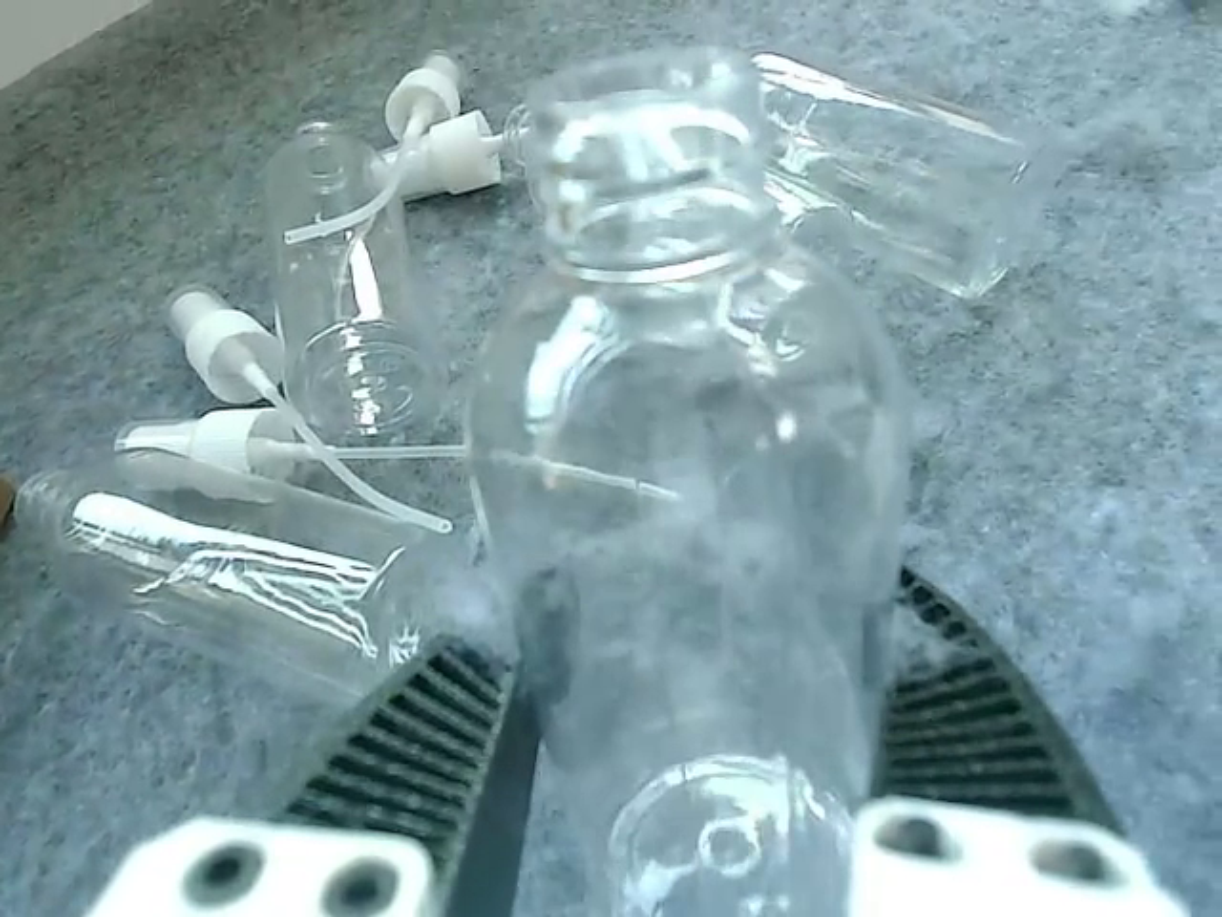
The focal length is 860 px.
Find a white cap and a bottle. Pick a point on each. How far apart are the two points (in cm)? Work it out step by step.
White cap: at (205, 323), depth ≈ 24.7 cm
Bottle: at (363, 352), depth ≈ 25.5 cm
Gap across the image ≈ 4.3 cm
Depth gap = 25.5 - 24.7 = 0.8 cm
Total distance = √(gap across the image² + depth gap²) = √(4.3² + 0.8²) = 4.4 cm
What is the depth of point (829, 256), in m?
0.241
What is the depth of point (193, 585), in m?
0.220
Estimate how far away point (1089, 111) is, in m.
0.261
